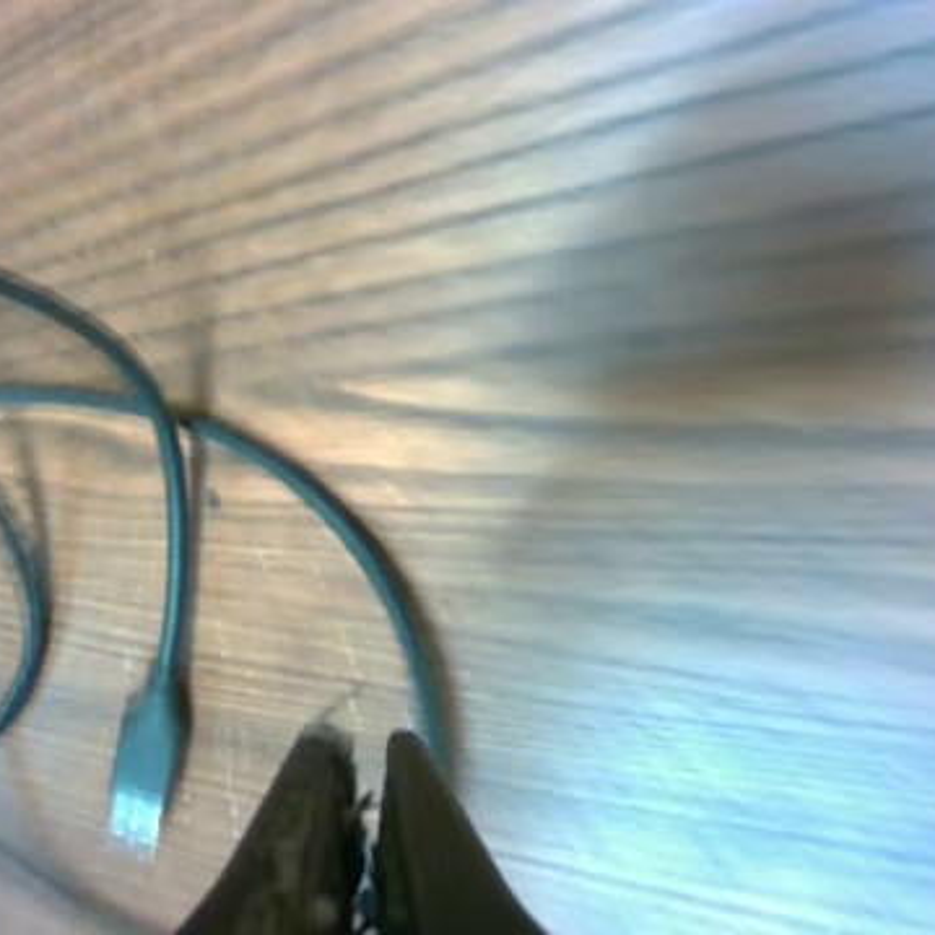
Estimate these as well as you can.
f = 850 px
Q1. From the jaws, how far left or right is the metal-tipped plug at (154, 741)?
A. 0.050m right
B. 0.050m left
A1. B

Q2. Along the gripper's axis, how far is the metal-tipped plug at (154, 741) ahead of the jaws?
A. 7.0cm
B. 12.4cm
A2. A

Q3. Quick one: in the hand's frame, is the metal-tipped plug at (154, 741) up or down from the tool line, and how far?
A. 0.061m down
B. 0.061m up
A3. A

